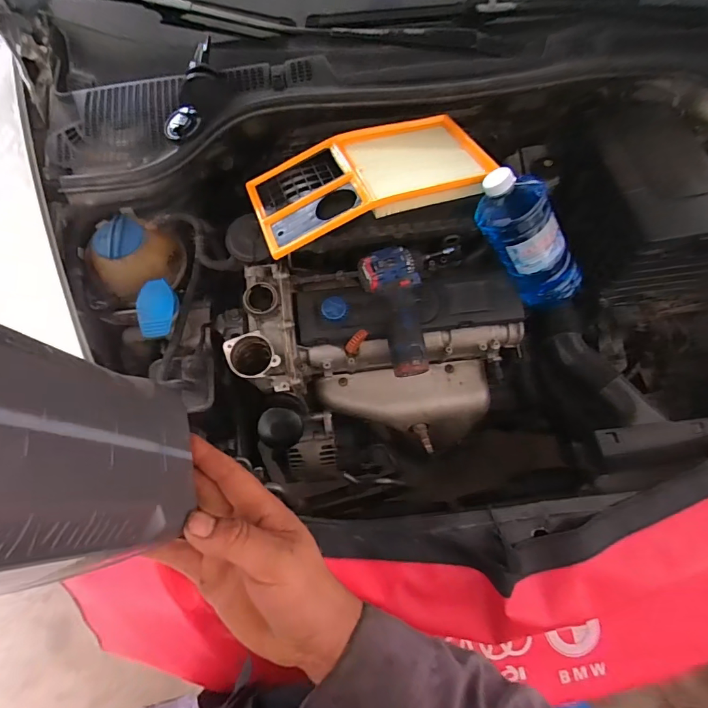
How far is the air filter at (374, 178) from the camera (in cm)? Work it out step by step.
Edges: (255, 217), (478, 144)
Real size ≈ 36.7 cm
Size in pixels = √((478 - 255)² + (217 - 144)²) = 235 px
Focal length ≈ 430 px
Distance from the camera = focal length · real size / size in pixels = 430 · 36.7 / 235 = 67.2 cm
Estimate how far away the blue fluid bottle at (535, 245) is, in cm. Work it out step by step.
Edges: (501, 166), (555, 305)
Real size ≈ 23.3 cm
Size in pixels = √((555 - 501)² + (305 - 166)²) = 149 px
Distance from the camera = focal length · real size / size in pixels = 430 · 23.3 / 149 = 67.2 cm
